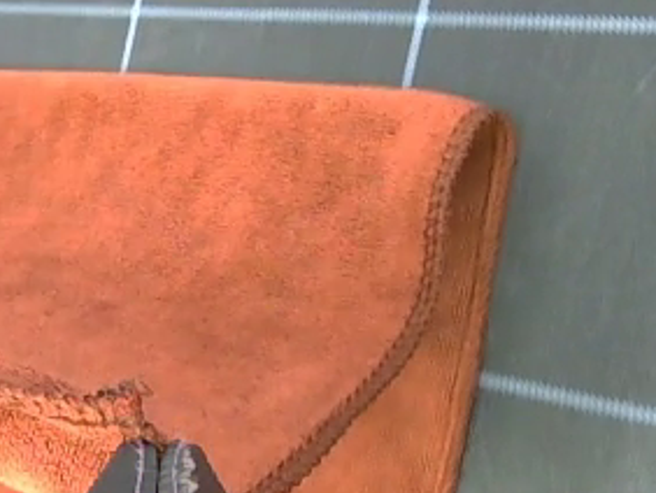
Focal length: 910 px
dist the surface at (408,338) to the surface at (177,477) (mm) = 165
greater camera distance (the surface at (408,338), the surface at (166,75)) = surface at (166,75)
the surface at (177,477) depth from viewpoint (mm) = 121
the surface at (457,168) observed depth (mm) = 288
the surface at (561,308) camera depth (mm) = 278
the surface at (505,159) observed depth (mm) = 288
